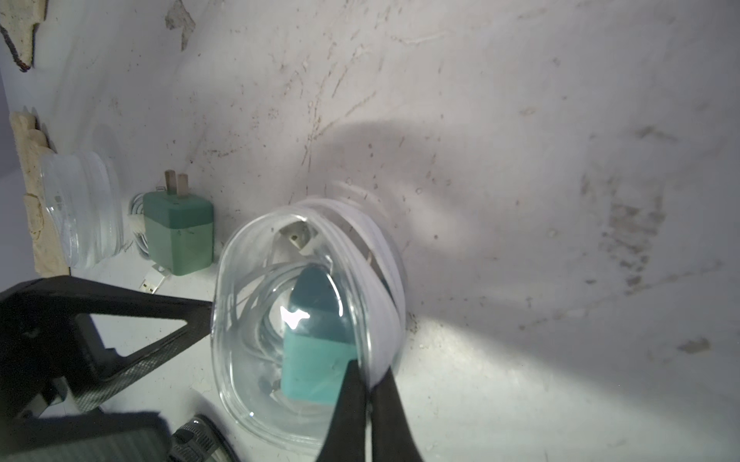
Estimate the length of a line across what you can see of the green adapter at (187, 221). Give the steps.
Real span ≈ 4.4 cm
Opposite edges: (145, 225), (213, 219)
Apparent span = √((213 - 145)² + (225 - 219)²) = 68 px
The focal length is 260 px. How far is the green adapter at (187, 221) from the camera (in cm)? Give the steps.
Depth = focal length × real span / apparent span = 260 × 4.4 / 68 = 16.8 cm
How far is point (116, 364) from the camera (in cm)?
14.2
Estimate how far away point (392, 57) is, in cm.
10.7
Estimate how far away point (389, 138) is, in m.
0.112
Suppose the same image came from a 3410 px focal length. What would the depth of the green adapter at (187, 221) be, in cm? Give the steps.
Depth = focal length × real span / apparent span = 3410 × 4.4 / 68 = 220.6 cm
